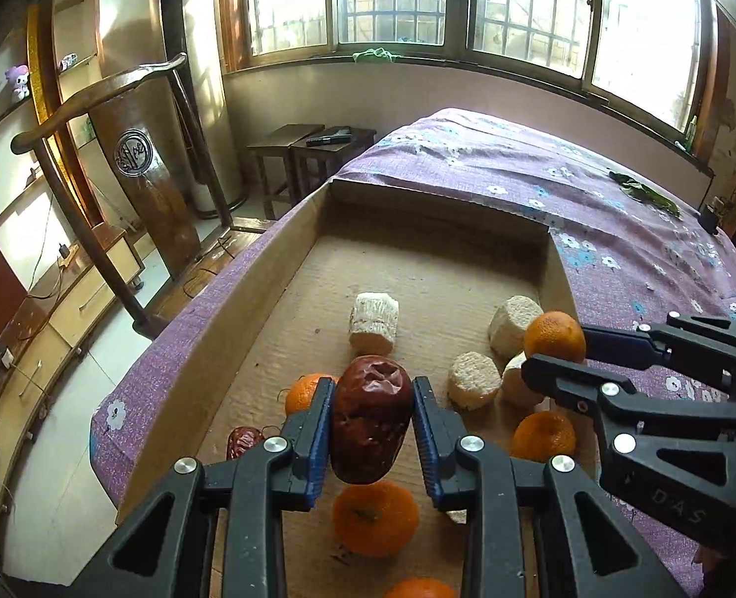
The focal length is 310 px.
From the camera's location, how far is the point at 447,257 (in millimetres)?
244

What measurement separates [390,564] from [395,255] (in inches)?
8.43

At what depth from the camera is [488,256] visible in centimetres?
24.7

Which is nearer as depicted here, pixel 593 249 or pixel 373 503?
pixel 373 503

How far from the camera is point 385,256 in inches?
9.58

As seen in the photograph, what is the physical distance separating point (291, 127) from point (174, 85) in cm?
107.7

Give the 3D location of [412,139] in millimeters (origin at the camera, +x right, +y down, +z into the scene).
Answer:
(71, -260, 443)

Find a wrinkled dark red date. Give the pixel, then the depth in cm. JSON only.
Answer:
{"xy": [370, 418], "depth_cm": 9.6}

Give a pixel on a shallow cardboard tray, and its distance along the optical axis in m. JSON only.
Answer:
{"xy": [424, 270], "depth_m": 0.234}

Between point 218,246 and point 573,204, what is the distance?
29.71 inches

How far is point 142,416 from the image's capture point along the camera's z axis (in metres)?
0.149

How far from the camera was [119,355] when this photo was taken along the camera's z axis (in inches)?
40.06

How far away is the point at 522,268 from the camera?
241 mm

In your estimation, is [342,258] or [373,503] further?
[342,258]

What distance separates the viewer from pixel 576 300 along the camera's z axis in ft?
0.739

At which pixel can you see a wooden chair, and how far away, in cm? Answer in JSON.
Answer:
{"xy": [137, 161], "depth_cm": 45.7}

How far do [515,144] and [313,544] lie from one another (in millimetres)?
651

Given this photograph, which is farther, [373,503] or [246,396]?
[246,396]

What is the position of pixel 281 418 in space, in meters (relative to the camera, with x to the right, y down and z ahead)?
(-0.048, 0.065, 0.153)

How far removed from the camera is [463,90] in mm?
1063
